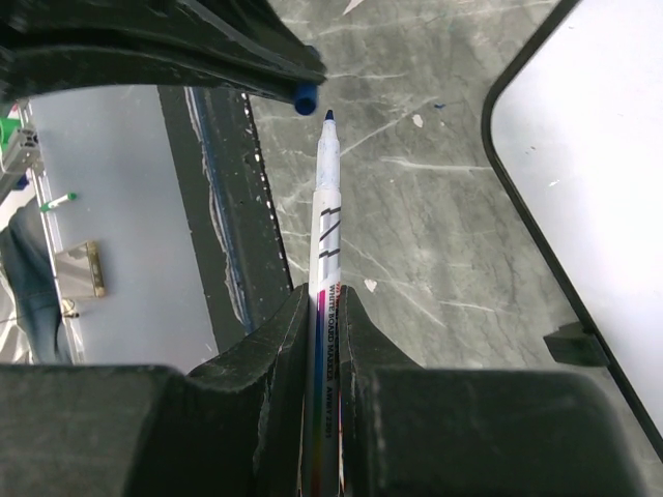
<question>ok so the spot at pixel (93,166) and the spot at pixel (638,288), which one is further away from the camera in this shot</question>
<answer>The spot at pixel (93,166).</answer>
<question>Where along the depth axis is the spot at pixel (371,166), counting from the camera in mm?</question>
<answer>257mm.</answer>
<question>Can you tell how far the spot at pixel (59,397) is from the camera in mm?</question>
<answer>32mm.</answer>
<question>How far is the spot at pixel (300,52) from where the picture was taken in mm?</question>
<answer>180mm.</answer>
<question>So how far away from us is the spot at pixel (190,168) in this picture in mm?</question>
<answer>378mm.</answer>
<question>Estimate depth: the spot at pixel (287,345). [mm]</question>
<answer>94mm.</answer>
